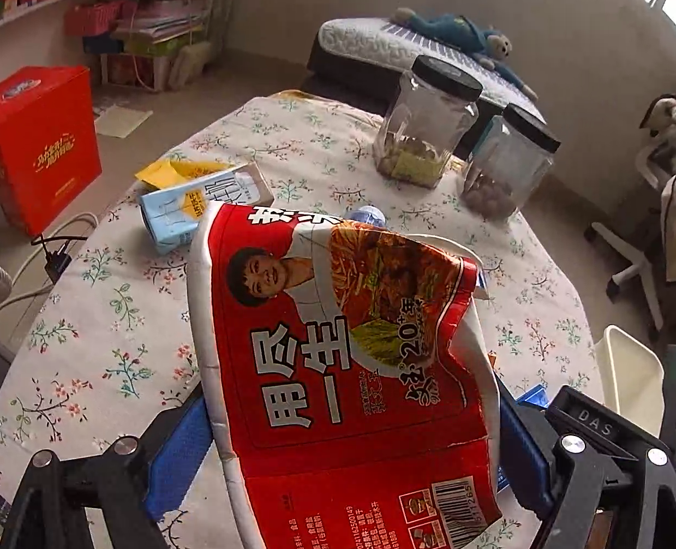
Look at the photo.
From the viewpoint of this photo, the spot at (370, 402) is 0.092 m away.
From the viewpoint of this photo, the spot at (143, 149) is 0.745 m away.
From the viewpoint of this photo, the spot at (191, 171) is 0.333 m away.
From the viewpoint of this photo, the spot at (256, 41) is 1.092 m away.
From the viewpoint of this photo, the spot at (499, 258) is 0.406 m away.
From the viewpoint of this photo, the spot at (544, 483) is 0.058 m away.
